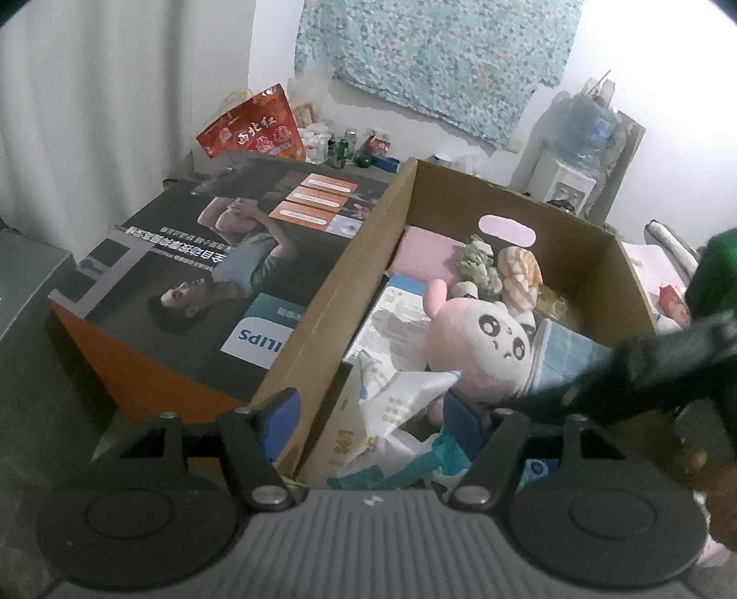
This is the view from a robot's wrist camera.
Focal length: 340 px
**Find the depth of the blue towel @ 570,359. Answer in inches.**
11.6 in, roughly.

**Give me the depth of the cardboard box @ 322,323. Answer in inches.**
About 8.3 in.

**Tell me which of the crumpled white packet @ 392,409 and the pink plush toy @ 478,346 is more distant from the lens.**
The pink plush toy, by depth.

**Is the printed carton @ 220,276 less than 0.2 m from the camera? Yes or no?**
no

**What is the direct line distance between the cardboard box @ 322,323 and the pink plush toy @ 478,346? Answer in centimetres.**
roughly 12.1 cm

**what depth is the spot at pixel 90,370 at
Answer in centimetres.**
The spot at pixel 90,370 sits about 51.5 cm away.

